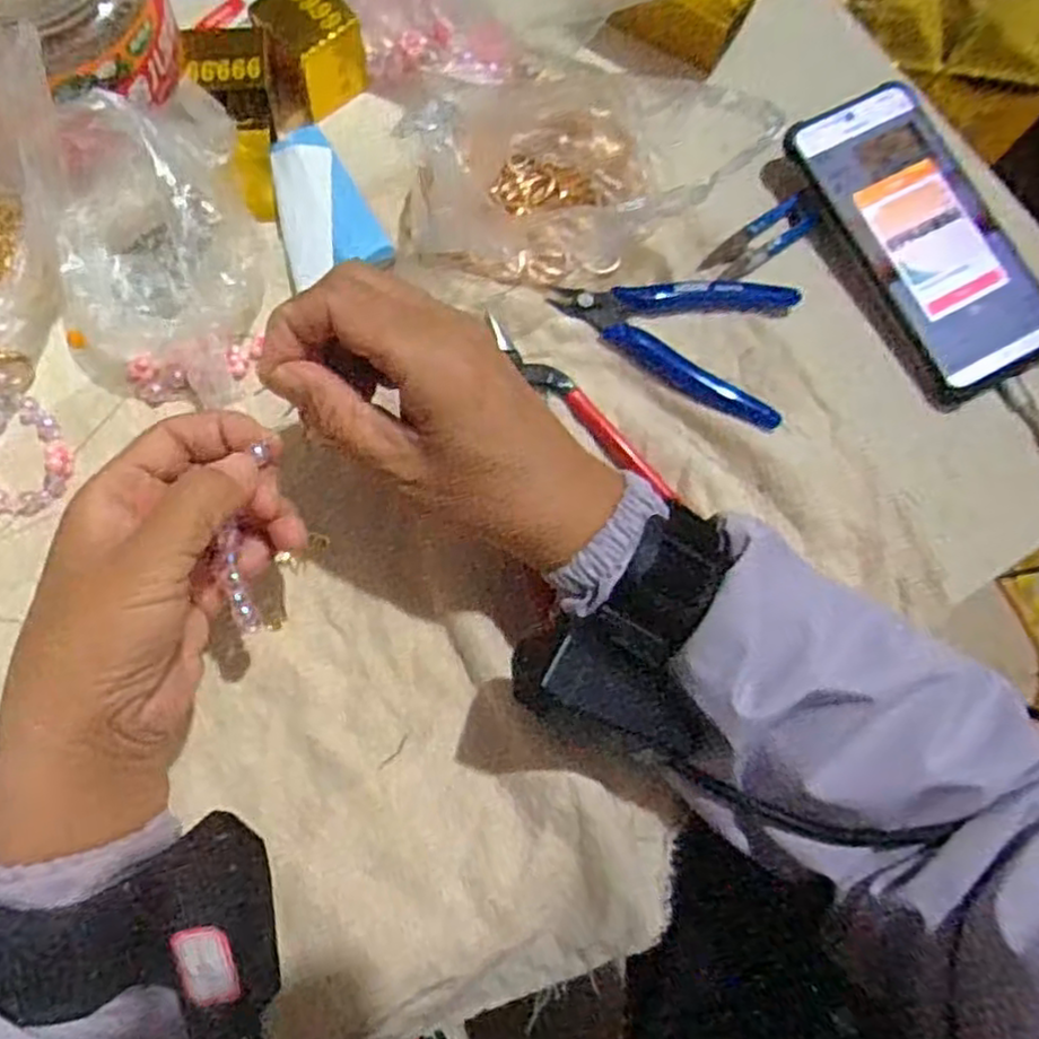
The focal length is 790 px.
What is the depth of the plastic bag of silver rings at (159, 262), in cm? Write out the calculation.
Edge pixels: (187, 81), (204, 405)
True span across the line of sight ≈ 14.9 cm
Span in the image = √((204 - 187)² + (405 - 81)²) = 324 px
Depth = focal length · true span / span in the image = 790 · 14.9 / 324 = 36.3 cm
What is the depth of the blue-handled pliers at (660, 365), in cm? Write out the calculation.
Edge pixels: (551, 295), (781, 422)
True span across the line of sight ≈ 12.8 cm
Span in the image = √((781 - 551)² + (422 - 295)²) = 263 px
Depth = focal length · true span / span in the image = 790 · 12.8 / 263 = 38.4 cm
